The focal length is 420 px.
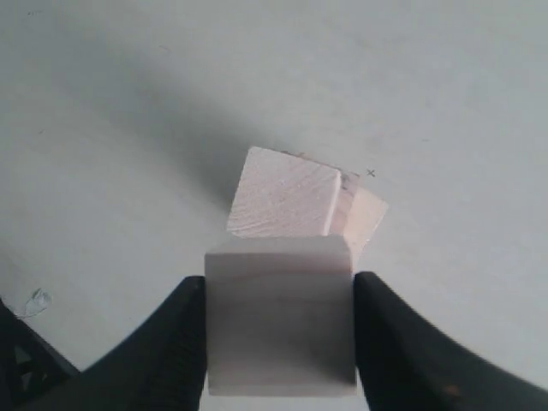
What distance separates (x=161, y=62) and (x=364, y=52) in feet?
0.702

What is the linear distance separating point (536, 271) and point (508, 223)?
46 mm

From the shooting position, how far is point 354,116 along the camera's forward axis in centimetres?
41.4

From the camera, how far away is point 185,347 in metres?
0.094

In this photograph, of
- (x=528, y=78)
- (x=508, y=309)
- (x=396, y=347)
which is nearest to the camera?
(x=396, y=347)

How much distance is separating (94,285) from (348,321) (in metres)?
0.378

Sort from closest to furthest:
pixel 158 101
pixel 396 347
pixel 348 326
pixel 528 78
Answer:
pixel 396 347 < pixel 348 326 < pixel 528 78 < pixel 158 101

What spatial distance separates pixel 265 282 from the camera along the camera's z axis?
0.368ft

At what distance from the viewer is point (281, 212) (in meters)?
0.214

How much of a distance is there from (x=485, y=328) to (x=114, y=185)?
37.5 centimetres

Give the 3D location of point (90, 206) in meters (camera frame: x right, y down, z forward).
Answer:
(-0.189, 0.019, 0.440)

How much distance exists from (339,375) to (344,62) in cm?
36.4

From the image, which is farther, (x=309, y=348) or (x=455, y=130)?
(x=455, y=130)

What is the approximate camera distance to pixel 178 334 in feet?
0.294

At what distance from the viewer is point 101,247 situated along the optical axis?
0.431m

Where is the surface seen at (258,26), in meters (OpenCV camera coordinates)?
(-0.015, -0.171, 0.447)

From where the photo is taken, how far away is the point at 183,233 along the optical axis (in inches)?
16.54

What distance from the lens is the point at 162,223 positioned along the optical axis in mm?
425

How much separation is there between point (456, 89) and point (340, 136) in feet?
0.384

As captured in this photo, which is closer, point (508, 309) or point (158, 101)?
point (508, 309)

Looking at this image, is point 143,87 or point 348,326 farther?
point 143,87

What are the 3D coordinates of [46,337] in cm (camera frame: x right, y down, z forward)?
(-22.6, 14.9, 42.5)

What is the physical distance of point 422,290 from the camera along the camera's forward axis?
378 millimetres
